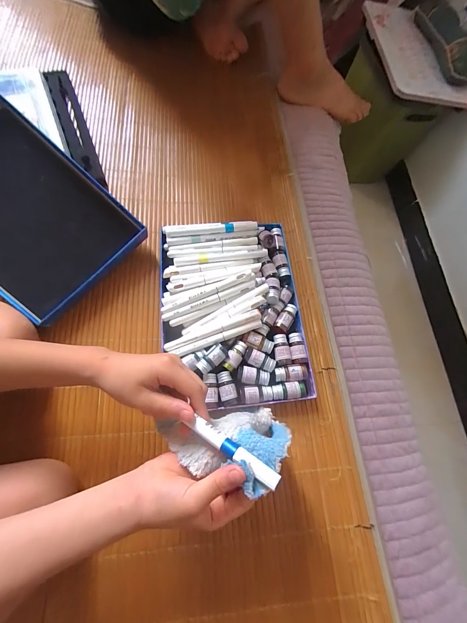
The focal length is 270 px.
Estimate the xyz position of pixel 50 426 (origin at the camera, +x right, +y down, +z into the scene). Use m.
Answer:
(-0.226, 0.142, 0.331)

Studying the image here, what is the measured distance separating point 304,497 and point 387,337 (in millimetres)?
257

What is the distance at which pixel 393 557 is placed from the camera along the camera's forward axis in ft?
0.993

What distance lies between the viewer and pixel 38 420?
0.433 m

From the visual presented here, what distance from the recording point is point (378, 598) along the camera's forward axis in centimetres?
28.3

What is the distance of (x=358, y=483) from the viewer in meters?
0.323

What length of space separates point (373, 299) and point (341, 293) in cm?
5.6

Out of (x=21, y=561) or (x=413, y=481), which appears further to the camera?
(x=413, y=481)

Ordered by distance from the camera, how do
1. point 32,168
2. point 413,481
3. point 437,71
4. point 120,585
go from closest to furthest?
point 120,585 < point 413,481 < point 32,168 < point 437,71

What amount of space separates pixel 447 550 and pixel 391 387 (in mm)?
193

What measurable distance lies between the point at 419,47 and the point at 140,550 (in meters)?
1.362

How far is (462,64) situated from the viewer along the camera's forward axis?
2.344 feet

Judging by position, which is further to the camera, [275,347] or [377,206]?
[377,206]

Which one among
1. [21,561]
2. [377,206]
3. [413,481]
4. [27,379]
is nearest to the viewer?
[21,561]

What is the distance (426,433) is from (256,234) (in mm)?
889

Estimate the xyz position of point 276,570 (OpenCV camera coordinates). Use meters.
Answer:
(0.048, 0.287, 0.296)

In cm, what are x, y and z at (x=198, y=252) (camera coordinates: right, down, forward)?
(-5.2, -8.9, 40.2)

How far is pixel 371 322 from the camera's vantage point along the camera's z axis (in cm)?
41.8

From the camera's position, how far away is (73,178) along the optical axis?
400mm

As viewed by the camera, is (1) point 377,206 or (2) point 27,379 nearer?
(2) point 27,379

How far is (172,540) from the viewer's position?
29.9 centimetres

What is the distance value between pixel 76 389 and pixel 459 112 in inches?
48.91

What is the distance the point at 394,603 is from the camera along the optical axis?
11.27 inches
